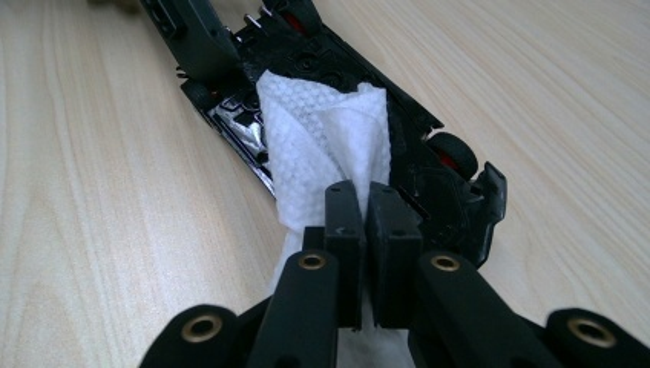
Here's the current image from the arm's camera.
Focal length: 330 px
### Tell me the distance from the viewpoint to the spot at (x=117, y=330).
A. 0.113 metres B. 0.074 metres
A.

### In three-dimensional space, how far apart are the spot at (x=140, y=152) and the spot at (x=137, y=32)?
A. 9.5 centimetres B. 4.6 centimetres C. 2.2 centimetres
A.

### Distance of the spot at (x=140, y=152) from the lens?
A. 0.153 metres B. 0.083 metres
A.

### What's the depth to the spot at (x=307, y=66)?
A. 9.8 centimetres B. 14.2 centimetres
B.

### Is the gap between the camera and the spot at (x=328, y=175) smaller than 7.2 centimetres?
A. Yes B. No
B.

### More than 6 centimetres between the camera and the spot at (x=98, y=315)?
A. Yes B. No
A.

